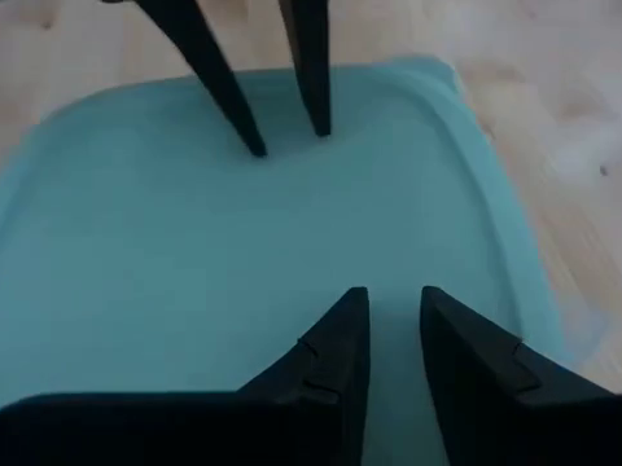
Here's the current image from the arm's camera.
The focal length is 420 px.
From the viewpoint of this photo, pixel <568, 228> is 19.0 cm away.
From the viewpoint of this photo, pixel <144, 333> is 14.3 cm away.
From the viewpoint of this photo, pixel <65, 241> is 16.1 cm away.
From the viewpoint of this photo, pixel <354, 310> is 8.9 cm away.
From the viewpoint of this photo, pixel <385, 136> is 17.2 cm away.
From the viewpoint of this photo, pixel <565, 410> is 4.4 cm away.
